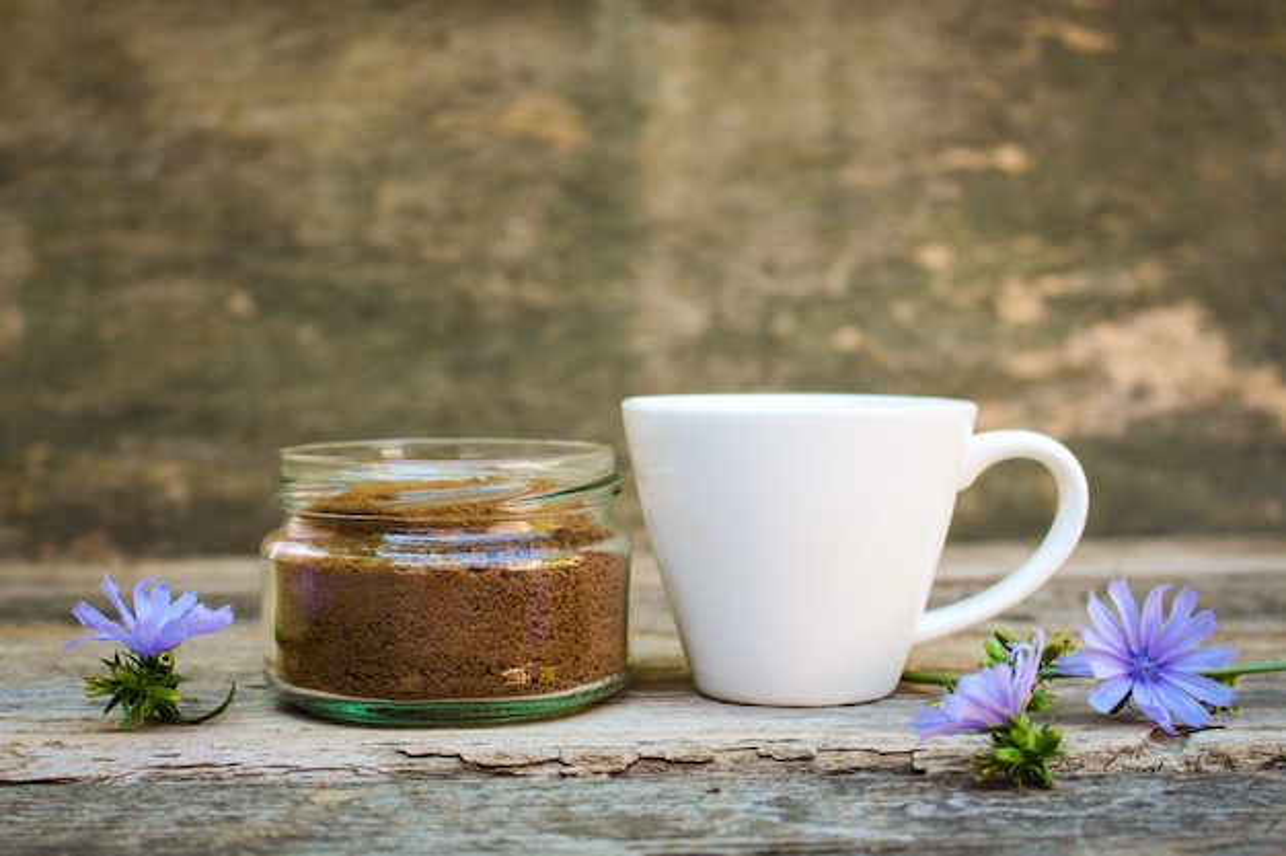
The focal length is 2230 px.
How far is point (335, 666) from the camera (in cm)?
48.2
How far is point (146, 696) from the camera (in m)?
0.485
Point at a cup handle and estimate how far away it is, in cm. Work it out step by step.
Location: (1048, 547)
Edge pixels: (962, 629), (1054, 440)
Apparent size = √((1054 − 962)² + (629 − 440)²) = 210 px
Physical size ≈ 4.9 cm
Depth = focal length × physical size ÷ apparent size = 2230 × 4.9 ÷ 210 = 52.0 cm
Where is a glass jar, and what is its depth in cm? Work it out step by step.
Location: (446, 579)
Edge pixels: (266, 588), (627, 575)
Apparent size = √((627 − 266)² + (588 − 575)²) = 361 px
Physical size ≈ 7.9 cm
Depth = focal length × physical size ÷ apparent size = 2230 × 7.9 ÷ 361 = 48.8 cm
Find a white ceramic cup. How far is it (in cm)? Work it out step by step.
Location: (820, 534)
Edge pixels: (652, 542), (1087, 510)
Apparent size = √((1087 − 652)² + (542 − 510)²) = 436 px
Physical size ≈ 9.8 cm
Depth = focal length × physical size ÷ apparent size = 2230 × 9.8 ÷ 436 = 50.1 cm
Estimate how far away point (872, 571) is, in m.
0.501
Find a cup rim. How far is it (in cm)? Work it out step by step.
Location: (789, 401)
Edge pixels: (621, 401), (974, 405)
Apparent size = √((974 − 621)² + (405 − 401)²) = 353 px
Physical size ≈ 8.7 cm
Depth = focal length × physical size ÷ apparent size = 2230 × 8.7 ÷ 353 = 55.0 cm
